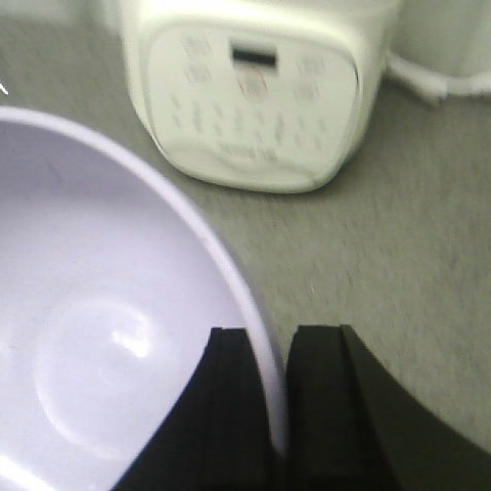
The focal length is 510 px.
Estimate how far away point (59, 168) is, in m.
0.132
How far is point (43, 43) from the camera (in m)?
0.550
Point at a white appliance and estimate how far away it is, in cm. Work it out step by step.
Pixel: (254, 91)
Edge pixels: (131, 96), (374, 96)
Size in pixels = 374 − 131 = 243 px
True size ≈ 18.1 cm
Distance from the camera = focal length × true size ÷ size in pixels = 510 × 18.1 ÷ 243 = 38.0 cm
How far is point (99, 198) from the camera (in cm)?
13.9
